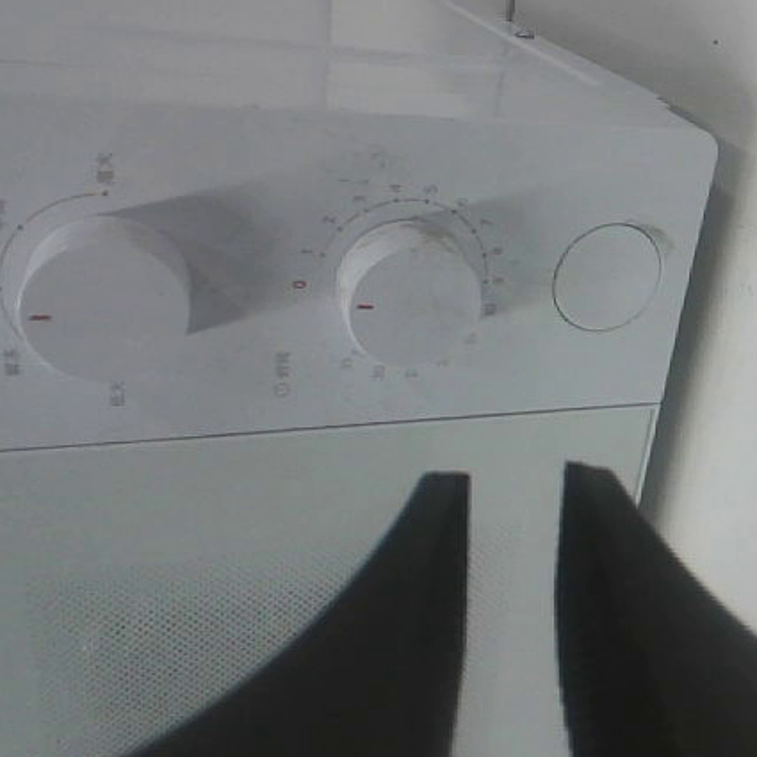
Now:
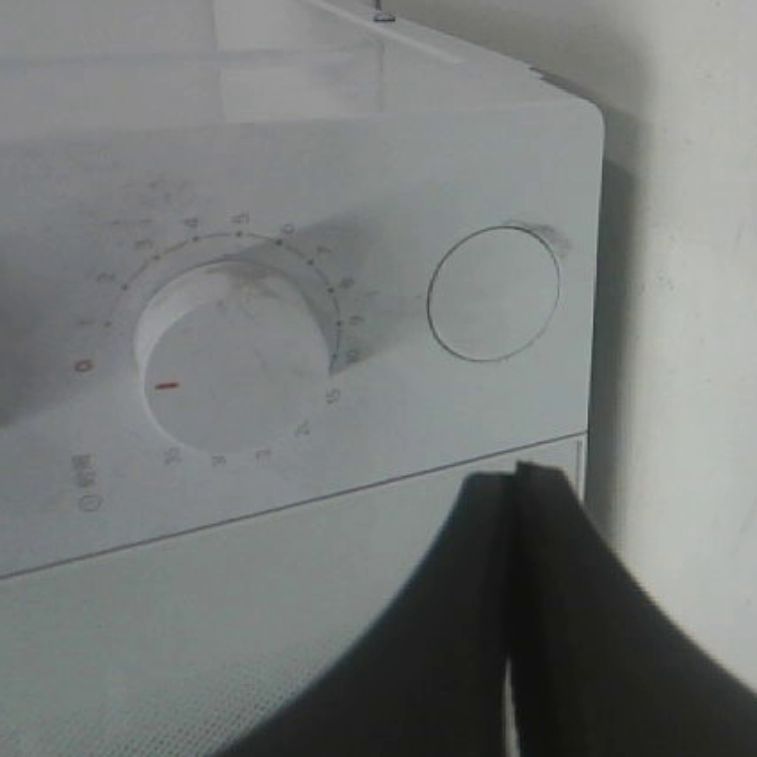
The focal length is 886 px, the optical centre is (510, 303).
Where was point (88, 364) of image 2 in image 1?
[302, 283]
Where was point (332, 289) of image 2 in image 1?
[485, 254]
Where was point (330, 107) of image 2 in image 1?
[506, 112]
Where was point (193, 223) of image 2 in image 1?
[396, 188]
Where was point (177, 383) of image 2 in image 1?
[372, 306]
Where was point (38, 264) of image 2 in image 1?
[284, 203]
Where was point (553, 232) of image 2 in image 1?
[661, 234]
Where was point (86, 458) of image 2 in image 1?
[286, 355]
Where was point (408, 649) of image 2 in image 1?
on the gripper
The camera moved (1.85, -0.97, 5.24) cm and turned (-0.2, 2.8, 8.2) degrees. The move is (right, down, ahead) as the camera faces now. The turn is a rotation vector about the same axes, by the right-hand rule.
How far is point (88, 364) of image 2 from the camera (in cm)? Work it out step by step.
In image 1: (302, 283)
Lens distortion: small
Without the rotation = (302, 283) rotated by (0.2, -2.8, -8.2) degrees = (255, 313)
Shift in x = 255 − 88 = 167 px
Pixels from centre = 255 − 510 = -255 px
Depth = (focal length × move right − pixels from centre × move ahead) / shift = (886 × 1.85 − (-255) × 5.24) / 167 = (1639.1 − (-1336.2)) / 167 = 2975.3 / 167 = 17.8 cm
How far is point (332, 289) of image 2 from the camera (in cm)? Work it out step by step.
In image 1: (485, 254)
Lens distortion: small
Without the rotation = (485, 254) rotated by (0.2, -2.8, -8.2) degrees = (435, 258)
Shift in x = 435 − 332 = 103 px
Pixels from centre = 435 − 510 = -75 px
Depth = (focal length × move right − pixels from centre × move ahead) / shift = (886 × 1.85 − (-75) × 5.24) / 103 = (1639.1 − (-393)) / 103 = 2032.1 / 103 = 19.7 cm
